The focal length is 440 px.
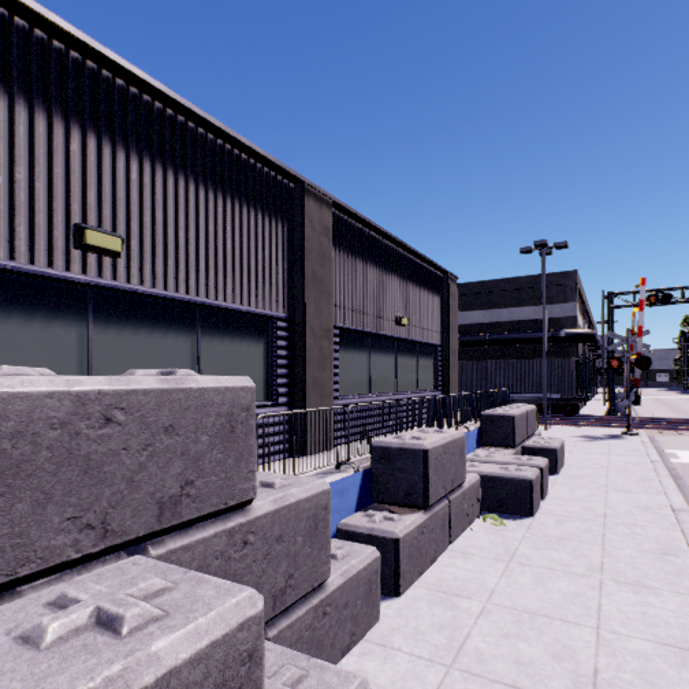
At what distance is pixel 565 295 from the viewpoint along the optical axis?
32.5 m

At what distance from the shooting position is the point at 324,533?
405 cm

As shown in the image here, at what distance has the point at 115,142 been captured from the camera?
5.59m

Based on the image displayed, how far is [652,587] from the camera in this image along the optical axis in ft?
17.4

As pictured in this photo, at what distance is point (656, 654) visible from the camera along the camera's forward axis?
3958 millimetres

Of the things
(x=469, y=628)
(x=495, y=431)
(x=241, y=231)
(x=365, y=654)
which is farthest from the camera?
(x=495, y=431)

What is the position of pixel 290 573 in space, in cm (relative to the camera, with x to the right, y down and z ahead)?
(-44, 195, 362)

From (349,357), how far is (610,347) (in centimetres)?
1706

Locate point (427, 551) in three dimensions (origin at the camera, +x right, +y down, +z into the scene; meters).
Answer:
(1.23, 3.06, 6.15)

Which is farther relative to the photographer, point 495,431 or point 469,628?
point 495,431

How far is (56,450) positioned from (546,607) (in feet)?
17.8

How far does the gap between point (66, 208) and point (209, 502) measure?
3850mm

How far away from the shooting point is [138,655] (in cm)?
154

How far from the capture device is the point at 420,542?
5.96 m

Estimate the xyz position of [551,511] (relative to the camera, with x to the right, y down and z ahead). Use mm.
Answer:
(4347, 3507, 8583)

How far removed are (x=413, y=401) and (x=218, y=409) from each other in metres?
6.18

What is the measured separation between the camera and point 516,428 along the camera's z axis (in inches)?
466

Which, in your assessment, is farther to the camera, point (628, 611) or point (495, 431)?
point (495, 431)

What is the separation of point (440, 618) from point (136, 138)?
6859mm

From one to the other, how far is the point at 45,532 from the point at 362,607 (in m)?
3.49

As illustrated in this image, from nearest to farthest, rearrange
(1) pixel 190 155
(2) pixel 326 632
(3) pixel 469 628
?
(2) pixel 326 632 < (3) pixel 469 628 < (1) pixel 190 155

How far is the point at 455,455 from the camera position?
291 inches
